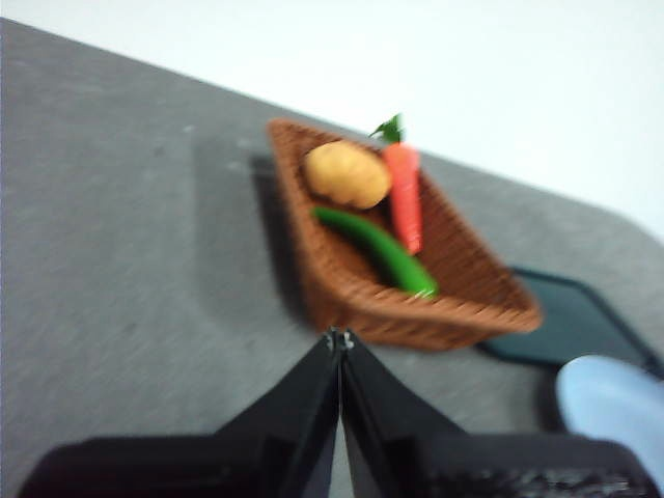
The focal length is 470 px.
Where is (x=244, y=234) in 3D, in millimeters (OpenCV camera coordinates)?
(-82, -13, 403)

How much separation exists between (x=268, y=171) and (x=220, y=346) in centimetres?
27.5

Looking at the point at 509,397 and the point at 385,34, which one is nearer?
the point at 509,397

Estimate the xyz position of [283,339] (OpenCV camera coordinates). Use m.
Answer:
(-0.038, 0.061, 0.319)

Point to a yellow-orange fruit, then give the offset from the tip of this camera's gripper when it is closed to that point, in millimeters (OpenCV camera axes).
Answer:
(348, 174), offset (8, -101, 332)

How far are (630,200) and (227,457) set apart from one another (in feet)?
3.92

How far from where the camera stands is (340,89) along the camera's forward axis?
29.71 inches

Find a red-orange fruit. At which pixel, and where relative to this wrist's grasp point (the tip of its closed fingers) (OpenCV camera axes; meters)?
(405, 196), offset (0.068, -0.082, 0.356)

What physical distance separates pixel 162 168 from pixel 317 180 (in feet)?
0.48

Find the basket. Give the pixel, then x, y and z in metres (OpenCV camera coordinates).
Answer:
(457, 285), at (0.106, 0.033, 0.425)

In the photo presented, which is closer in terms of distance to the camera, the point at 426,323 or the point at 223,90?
the point at 426,323

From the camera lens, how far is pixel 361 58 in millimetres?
733

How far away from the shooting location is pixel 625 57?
2.715ft

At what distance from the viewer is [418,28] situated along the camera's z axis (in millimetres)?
724

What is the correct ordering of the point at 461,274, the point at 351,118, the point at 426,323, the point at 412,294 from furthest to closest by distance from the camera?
the point at 351,118 > the point at 461,274 > the point at 412,294 > the point at 426,323

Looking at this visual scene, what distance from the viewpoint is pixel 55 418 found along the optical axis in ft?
0.72

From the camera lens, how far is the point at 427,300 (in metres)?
0.31

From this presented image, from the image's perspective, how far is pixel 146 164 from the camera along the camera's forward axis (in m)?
0.43

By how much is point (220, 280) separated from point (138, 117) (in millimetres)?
265

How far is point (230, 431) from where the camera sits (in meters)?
0.08

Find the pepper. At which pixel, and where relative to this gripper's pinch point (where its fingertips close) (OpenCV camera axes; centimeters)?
[379, 250], offset (3.4, -2.6, 27.6)
